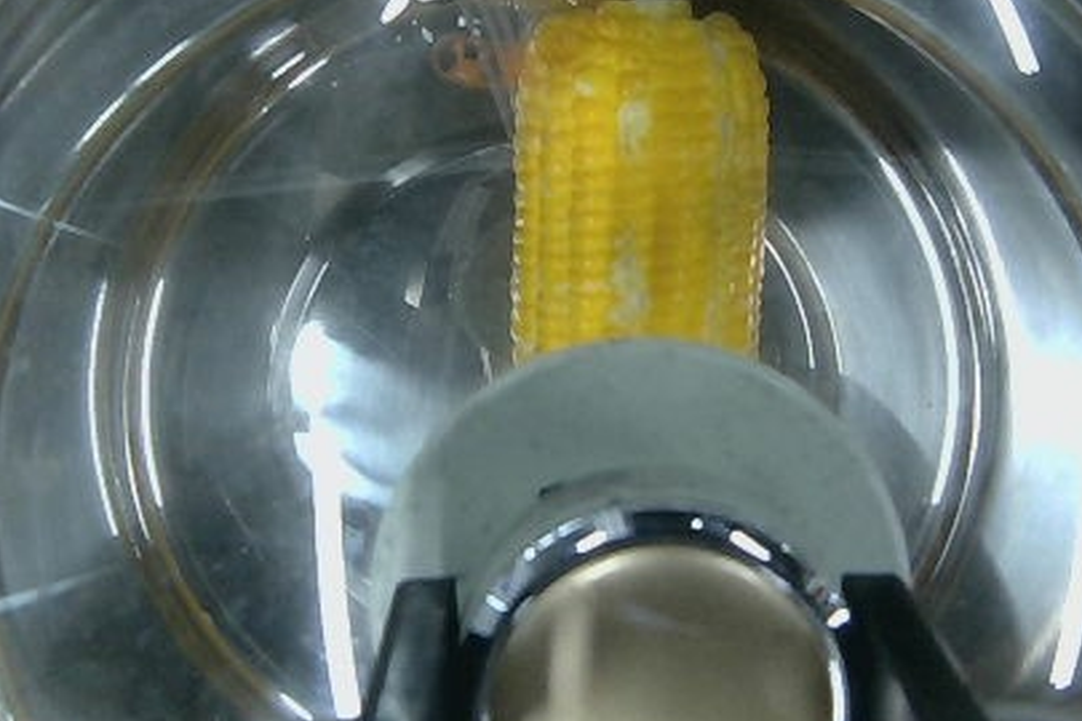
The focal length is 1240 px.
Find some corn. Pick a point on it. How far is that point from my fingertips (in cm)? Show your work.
Where the fingertips would meet: at (647, 644), depth ≈ 16.0 cm
Corn: at (642, 116), depth ≈ 23.2 cm
Forward = object depth − fingertip depth = 23.2 − 16.0 = 7.2 cm
Right of the fingertips ≈ 0.4 cm
Down from the fingertips ≈ -7.3 cm
Straight-line distance = √(forward² + right² + down²) = √(7.2² + 0.4² + (-7.3)²) = 10.3 cm
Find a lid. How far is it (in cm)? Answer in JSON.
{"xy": [180, 289], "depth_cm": 26.4}
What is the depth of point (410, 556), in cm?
15.8
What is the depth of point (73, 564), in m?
0.238
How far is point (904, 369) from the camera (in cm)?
28.6
